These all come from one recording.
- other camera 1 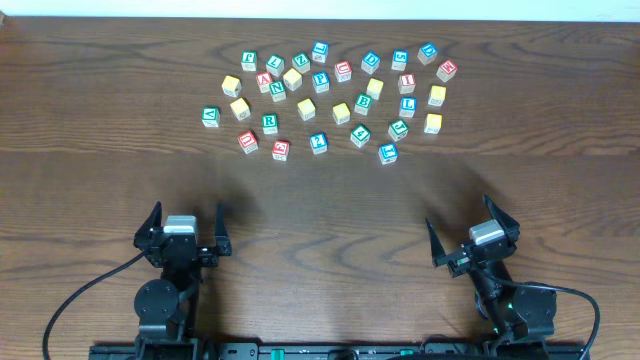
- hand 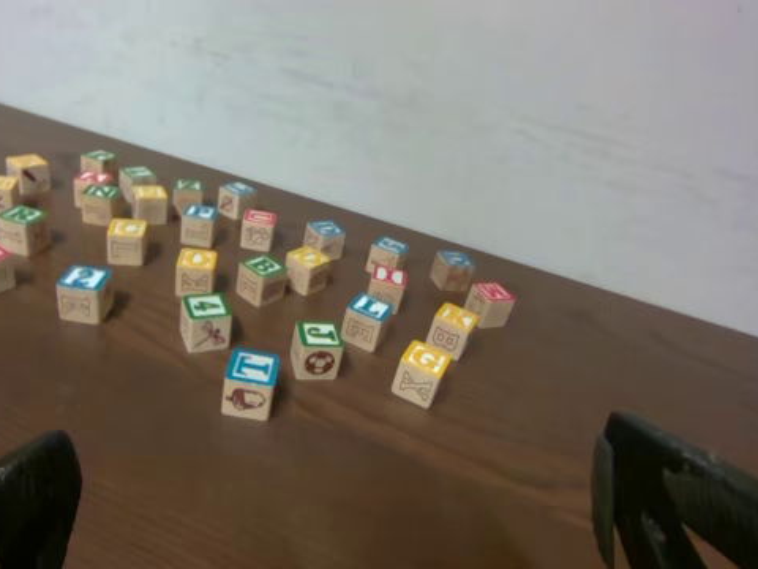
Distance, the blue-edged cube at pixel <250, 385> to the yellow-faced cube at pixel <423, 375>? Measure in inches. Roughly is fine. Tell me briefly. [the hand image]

~5 inches

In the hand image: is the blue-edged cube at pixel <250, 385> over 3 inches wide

no

